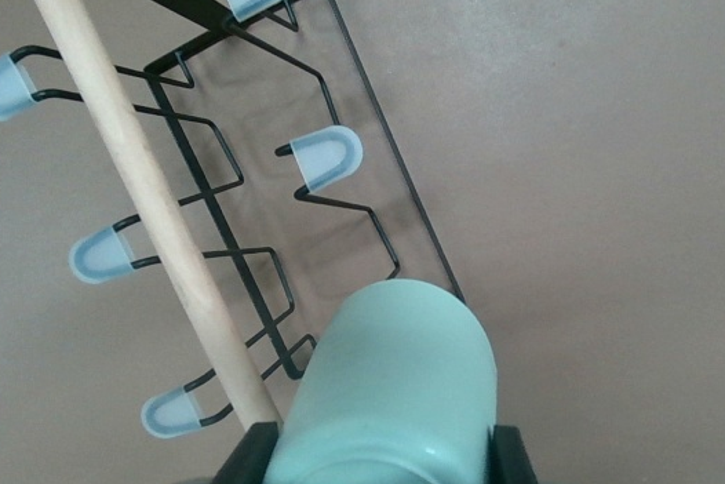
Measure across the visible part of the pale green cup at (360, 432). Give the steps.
Real size ≈ 5.3 cm
Opposite edges: (284, 428), (489, 441)
Apparent size = √((489 - 284)² + (441 - 428)²) = 205 px
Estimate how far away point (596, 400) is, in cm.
35.8
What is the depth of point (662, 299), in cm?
34.1
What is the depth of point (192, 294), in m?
0.188
